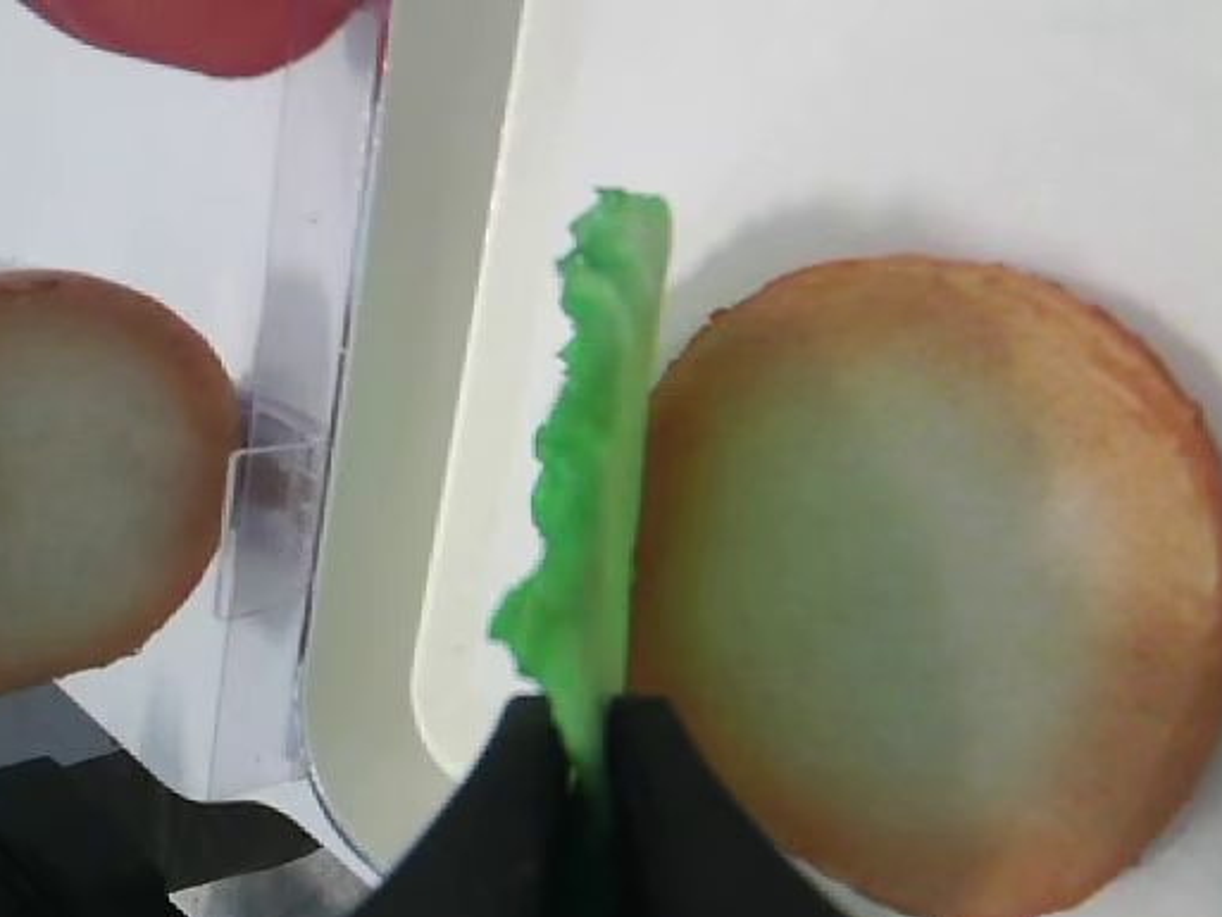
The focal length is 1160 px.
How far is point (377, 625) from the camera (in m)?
0.256
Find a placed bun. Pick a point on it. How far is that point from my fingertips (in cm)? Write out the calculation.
Where the fingertips would meet: pixel (586, 773), depth ≈ 12.2 cm
Placed bun: pixel (946, 606), depth ≈ 16.1 cm
Ahead = object depth - fingertip depth = 16.1 - 12.2 = 3.9 cm
Right of the fingertips ≈ 5.0 cm
Down from the fingertips ≈ -1.5 cm
Total distance = √(ahead² + right² + down²) = √(3.9² + 5.0² + (-1.5)²) = 6.5 cm
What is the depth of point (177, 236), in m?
0.307
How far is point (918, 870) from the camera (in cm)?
17.0
